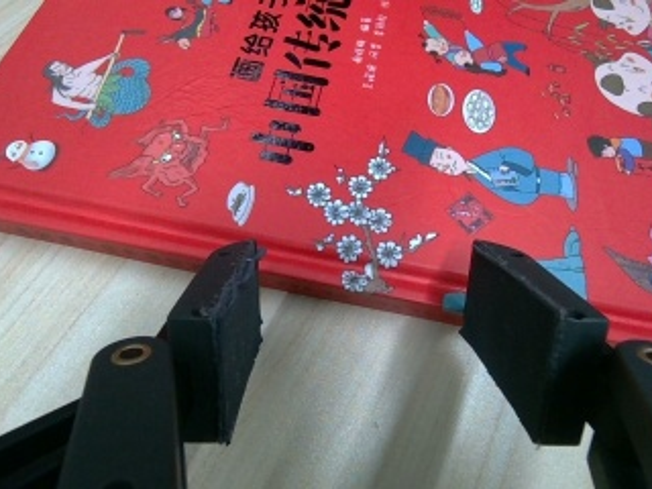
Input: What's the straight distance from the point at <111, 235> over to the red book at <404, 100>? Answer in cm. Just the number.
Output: 9.2
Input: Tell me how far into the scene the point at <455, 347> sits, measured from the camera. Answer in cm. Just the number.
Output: 11.4
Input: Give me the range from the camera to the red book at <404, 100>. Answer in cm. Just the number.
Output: 13.5
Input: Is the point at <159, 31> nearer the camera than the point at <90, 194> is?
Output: No
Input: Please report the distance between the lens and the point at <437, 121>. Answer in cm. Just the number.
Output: 13.2
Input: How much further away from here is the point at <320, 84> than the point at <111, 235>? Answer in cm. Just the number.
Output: 2.3
